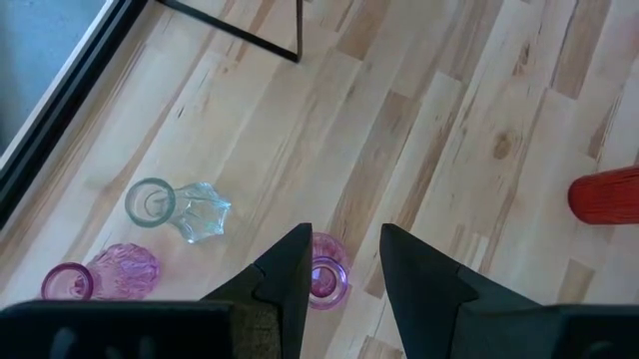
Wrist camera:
If this photo were turned upside down, which would then appear higher in it: the red vase located at x=604, y=192 or the ribbed pink vase located at x=118, y=277? -> the ribbed pink vase
Measuring distance in pixels from the image's bottom edge, which of the ribbed pink vase located at x=118, y=277 or the red vase located at x=604, y=192 is farther? -> the red vase
If motion from the ribbed pink vase located at x=118, y=277's position to the red vase located at x=604, y=192's position continued one more equal step, would it end up to the right or left of the red vase located at x=604, y=192? -> right
